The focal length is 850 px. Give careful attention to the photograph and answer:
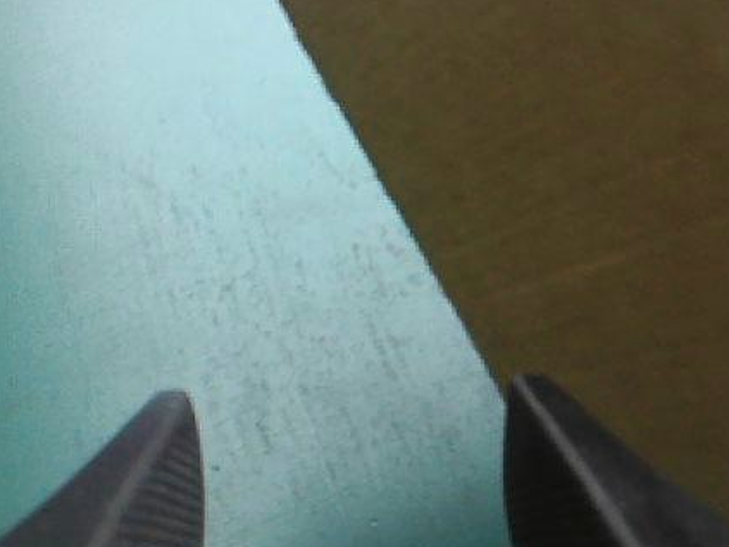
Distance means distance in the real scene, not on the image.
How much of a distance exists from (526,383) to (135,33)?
0.487 m

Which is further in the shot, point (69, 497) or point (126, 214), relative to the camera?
point (126, 214)

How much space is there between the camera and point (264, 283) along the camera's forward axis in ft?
1.420

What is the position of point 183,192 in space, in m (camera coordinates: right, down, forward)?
(-0.099, -0.045, 0.463)

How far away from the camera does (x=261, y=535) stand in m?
0.356

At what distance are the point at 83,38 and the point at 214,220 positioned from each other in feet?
0.567

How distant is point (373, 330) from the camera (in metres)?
0.423

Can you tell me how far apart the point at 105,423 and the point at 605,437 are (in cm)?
31.4

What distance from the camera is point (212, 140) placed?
0.490 metres

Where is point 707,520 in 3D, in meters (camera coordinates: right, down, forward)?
(0.032, 0.023, 0.083)

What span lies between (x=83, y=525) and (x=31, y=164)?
0.418m

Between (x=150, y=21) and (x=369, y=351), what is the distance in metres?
0.282

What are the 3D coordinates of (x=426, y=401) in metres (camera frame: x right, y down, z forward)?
(0.029, 0.059, 0.403)

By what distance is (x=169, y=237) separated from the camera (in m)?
0.443

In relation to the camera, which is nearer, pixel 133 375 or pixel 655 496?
pixel 655 496

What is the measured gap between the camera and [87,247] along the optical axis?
43.2cm

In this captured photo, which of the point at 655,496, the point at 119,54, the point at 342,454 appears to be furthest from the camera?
the point at 119,54

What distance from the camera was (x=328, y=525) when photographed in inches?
14.30

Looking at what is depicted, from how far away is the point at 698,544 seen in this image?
7.8cm

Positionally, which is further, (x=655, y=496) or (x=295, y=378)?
(x=295, y=378)

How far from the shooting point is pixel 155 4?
560 millimetres

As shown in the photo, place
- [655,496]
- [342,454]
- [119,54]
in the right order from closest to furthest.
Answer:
[655,496], [342,454], [119,54]

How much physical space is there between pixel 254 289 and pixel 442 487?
0.437 feet
